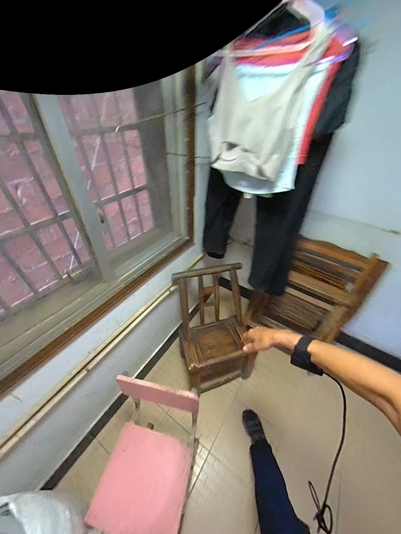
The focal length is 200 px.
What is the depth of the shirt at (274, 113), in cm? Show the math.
Edge pixels: (323, 28), (272, 185)
Physical span ≈ 50.8 cm
Span in the image = sqrt((323 - 272)^2 + (185 - 28)^2) = 165 px
Depth = focal length * physical span / span in the image = 200 * 50.8 / 165 = 61.6 cm
